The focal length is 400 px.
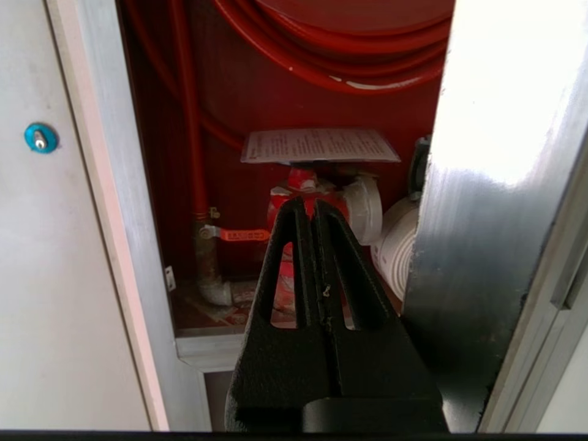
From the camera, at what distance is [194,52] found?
0.550 meters

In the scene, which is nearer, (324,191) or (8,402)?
(324,191)

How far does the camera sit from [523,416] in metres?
0.730

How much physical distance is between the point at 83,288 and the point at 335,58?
0.652 m

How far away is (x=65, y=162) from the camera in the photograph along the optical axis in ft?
2.179

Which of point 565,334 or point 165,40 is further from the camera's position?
point 565,334

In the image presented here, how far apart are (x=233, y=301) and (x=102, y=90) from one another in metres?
0.391

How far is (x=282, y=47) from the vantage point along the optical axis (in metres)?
0.468

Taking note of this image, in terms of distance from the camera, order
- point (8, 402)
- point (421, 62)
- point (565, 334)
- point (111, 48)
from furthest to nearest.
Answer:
point (8, 402) → point (565, 334) → point (421, 62) → point (111, 48)

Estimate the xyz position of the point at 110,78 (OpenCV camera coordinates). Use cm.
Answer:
(-18.7, -14.6, 39.6)

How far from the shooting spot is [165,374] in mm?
622

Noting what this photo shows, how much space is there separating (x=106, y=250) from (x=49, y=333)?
0.803 ft

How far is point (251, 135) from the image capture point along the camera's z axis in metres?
0.574

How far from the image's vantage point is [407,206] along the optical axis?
0.641 metres

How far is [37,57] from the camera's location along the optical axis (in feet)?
1.908

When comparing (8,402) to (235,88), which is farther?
(8,402)

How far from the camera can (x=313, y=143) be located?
539 mm

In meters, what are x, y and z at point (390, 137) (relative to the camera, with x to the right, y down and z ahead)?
(0.154, -0.133, 0.642)

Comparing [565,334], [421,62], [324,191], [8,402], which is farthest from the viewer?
[8,402]

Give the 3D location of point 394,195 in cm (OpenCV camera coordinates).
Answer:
(17.1, -4.4, 68.6)

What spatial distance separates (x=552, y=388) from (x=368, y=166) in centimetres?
50.1

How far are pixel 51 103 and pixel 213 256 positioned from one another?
0.358 meters

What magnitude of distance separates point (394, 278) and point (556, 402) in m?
0.390
